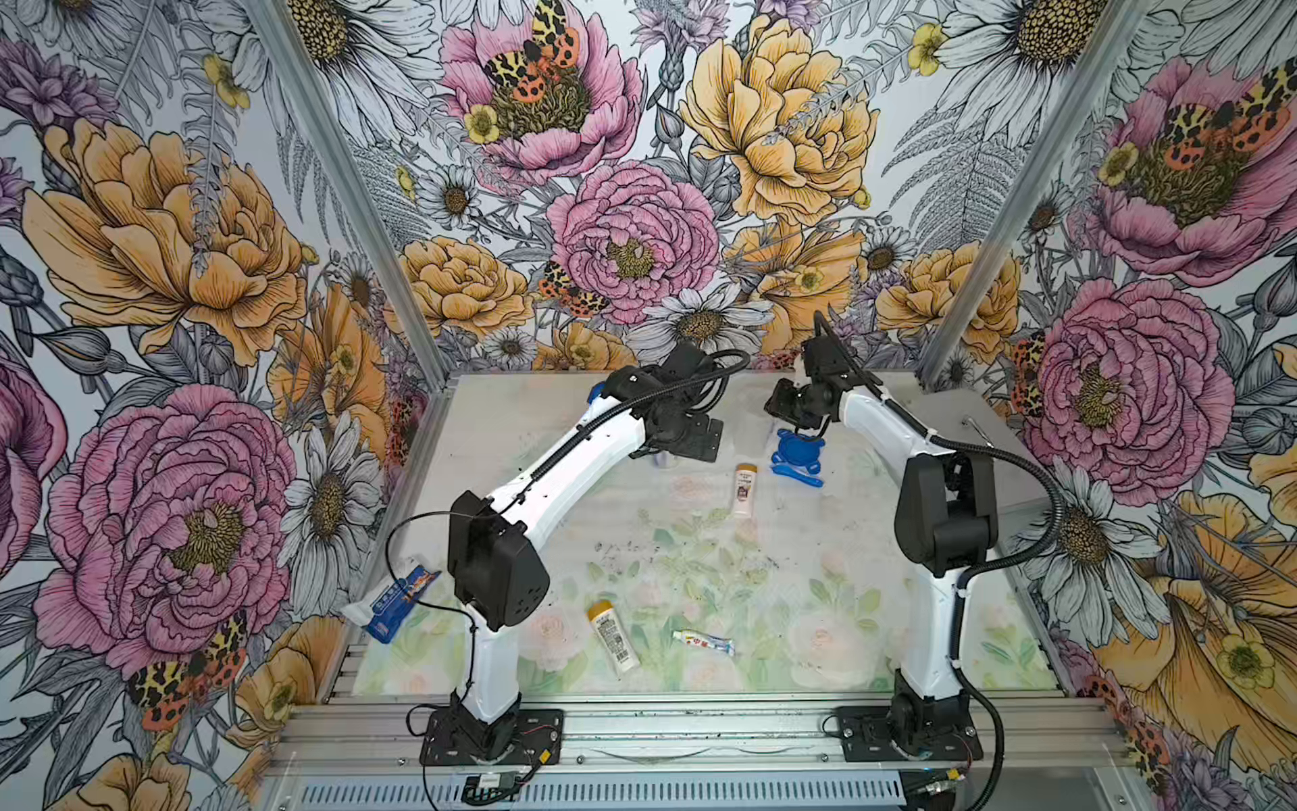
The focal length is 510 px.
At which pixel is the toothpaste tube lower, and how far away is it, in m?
(704, 640), 0.833 m
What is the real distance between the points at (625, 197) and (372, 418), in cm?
64.6
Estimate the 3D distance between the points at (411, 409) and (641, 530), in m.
0.605
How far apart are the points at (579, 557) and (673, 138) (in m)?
0.754
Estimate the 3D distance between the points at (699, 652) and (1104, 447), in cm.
70.2
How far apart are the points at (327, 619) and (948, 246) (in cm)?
133.3
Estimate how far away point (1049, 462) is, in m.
0.892
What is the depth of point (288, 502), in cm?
77.4
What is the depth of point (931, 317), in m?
1.158
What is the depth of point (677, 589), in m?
0.899
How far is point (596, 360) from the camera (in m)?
1.257
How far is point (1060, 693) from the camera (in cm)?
81.4
